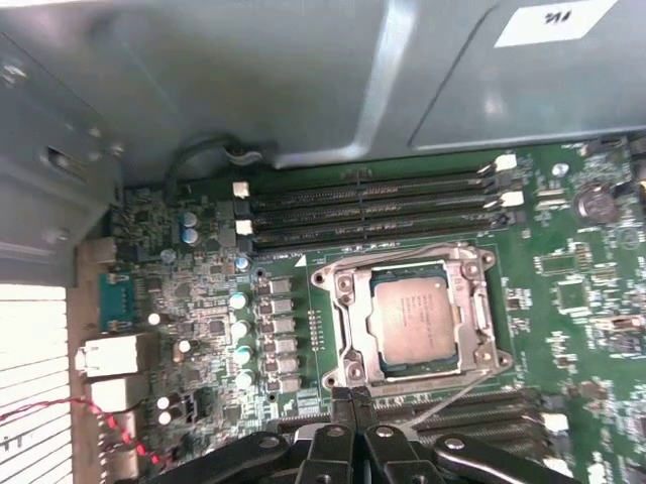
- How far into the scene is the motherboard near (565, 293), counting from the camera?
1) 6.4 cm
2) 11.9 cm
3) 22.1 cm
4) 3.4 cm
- 3) 22.1 cm
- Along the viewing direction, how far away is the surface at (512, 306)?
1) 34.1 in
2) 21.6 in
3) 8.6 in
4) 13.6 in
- 3) 8.6 in
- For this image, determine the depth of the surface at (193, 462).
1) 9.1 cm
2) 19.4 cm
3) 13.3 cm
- 1) 9.1 cm
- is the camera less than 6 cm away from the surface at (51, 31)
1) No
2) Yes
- 1) No
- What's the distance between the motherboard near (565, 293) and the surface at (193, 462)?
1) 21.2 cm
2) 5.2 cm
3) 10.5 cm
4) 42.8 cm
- 1) 21.2 cm
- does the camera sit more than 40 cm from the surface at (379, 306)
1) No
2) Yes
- 1) No
